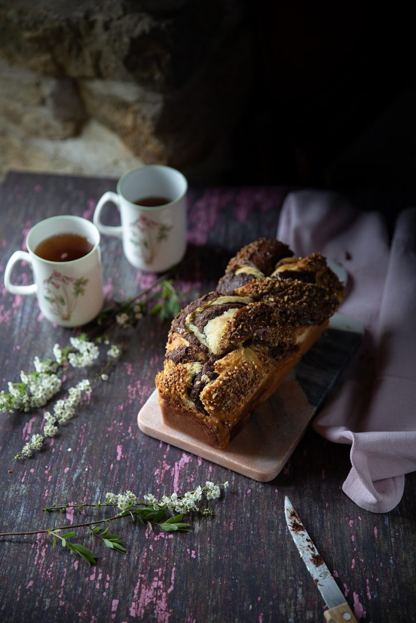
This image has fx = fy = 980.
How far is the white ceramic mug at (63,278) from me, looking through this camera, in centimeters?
93.4
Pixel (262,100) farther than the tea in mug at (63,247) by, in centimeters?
25.4
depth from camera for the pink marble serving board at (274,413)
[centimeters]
89.3
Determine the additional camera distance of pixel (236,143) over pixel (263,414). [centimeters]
34.2
